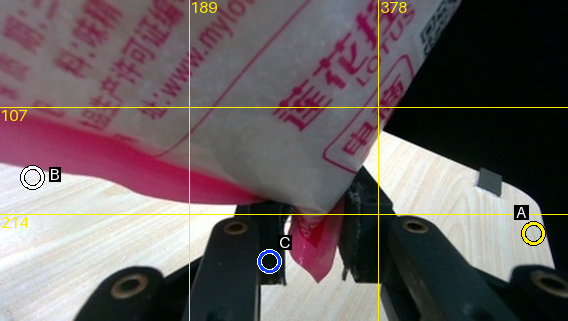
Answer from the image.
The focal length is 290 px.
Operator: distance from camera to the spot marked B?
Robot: About 0.178 m.
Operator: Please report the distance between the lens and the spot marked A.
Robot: About 0.234 m.
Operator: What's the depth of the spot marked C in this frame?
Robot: About 0.080 m.
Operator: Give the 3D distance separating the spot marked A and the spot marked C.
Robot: About 0.259 m.
